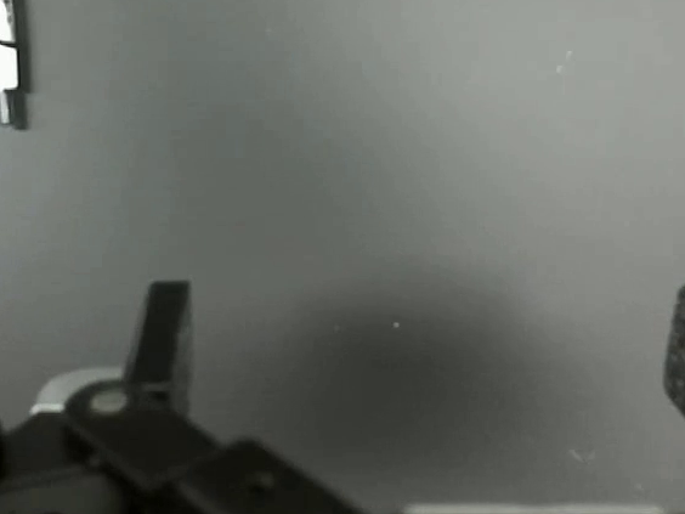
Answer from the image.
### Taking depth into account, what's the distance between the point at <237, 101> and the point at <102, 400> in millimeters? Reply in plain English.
Around 139 mm, point to point.

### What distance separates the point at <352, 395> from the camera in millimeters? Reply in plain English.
I'd estimate 250 mm.

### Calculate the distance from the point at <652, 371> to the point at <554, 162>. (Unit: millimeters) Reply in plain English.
Close to 64 mm.

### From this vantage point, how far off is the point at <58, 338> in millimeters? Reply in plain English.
243 mm or so.

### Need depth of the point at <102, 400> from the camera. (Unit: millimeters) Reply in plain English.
I'd say 113 mm.

